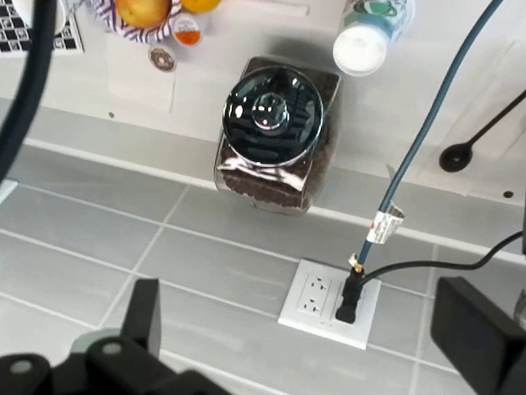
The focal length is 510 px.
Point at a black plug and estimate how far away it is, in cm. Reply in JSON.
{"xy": [346, 314], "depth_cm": 67.6}
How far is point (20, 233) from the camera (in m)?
0.848
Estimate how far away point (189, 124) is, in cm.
93.3
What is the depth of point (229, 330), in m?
0.690
